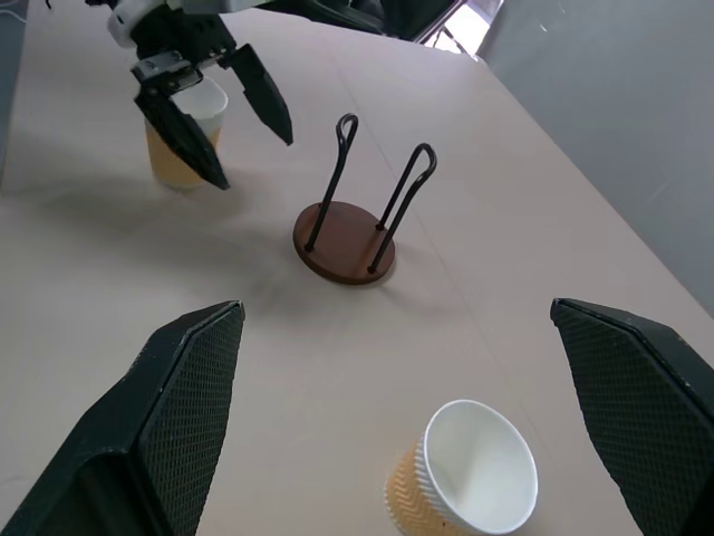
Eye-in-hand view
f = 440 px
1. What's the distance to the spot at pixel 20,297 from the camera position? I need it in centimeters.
roughly 29.8 centimeters
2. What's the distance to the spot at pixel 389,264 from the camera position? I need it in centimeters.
roughly 43.8 centimeters
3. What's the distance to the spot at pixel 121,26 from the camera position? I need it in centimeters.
roughly 27.1 centimeters
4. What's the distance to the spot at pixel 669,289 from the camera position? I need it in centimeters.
roughly 59.9 centimeters
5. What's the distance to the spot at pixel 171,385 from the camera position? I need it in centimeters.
roughly 6.6 centimeters
